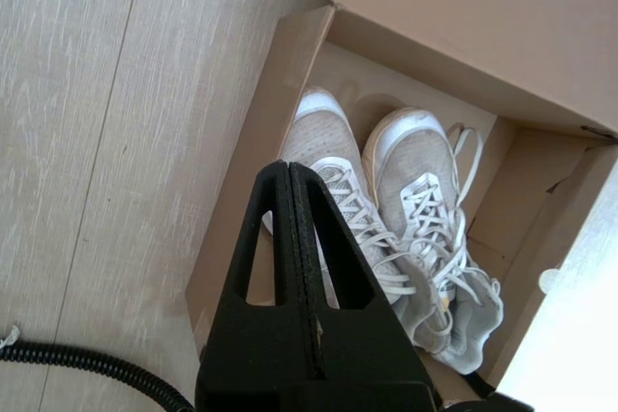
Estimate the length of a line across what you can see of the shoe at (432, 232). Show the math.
Physical span ~ 25.7 cm
Endpoints: (417, 108), (449, 365)
Apparent span = sqrt((449 - 417)**2 + (365 - 108)**2) = 259 px
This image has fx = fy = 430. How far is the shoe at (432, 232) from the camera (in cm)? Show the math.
Depth = focal length * physical span / apparent span = 430 * 25.7 / 259 = 42.7 cm
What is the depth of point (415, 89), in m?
0.442
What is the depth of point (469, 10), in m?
0.327
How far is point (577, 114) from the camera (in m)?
0.367
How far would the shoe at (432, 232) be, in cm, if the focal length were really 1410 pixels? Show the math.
Depth = focal length * physical span / apparent span = 1410 * 25.7 / 259 = 139.9 cm
